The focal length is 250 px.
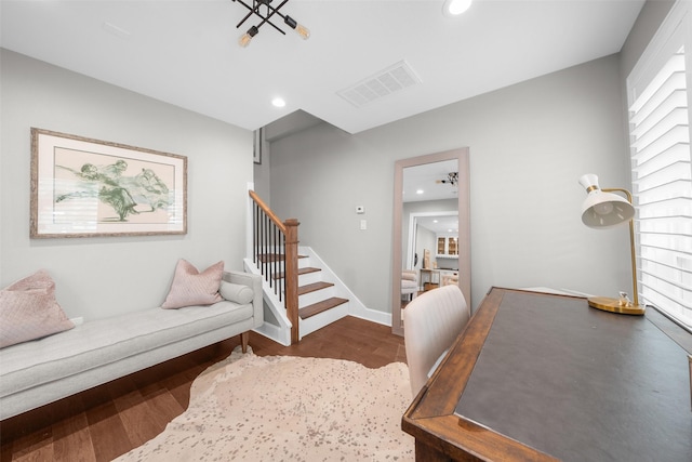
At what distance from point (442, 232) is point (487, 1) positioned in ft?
5.84

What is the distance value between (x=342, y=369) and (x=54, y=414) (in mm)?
1899

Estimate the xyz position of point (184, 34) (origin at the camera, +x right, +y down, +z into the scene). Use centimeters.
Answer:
(-109, -132, 167)

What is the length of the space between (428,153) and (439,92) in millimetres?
587

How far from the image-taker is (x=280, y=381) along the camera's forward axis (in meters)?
1.89

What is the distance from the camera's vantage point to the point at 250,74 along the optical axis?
81.7 inches

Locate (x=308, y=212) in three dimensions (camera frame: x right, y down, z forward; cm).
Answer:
(-58, -29, 385)

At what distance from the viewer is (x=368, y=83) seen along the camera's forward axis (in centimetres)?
221

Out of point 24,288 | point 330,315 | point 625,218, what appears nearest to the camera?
point 625,218

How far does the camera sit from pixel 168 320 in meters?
1.93

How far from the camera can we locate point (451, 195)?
8.41 ft

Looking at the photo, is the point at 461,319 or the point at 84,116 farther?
the point at 84,116

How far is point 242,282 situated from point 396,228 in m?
1.75

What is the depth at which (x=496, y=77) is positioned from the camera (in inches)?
84.6

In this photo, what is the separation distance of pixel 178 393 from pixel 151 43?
2493 mm

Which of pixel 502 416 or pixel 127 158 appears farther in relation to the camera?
pixel 127 158

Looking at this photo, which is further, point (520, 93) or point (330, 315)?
point (330, 315)

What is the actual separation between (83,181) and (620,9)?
3.98 m

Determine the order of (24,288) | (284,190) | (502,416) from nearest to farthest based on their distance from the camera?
(502,416)
(24,288)
(284,190)

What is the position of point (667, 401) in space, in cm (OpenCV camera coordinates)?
(72, 38, 55)

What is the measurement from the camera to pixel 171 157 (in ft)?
8.31

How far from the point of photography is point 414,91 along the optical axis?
235 centimetres

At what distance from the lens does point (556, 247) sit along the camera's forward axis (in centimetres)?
207
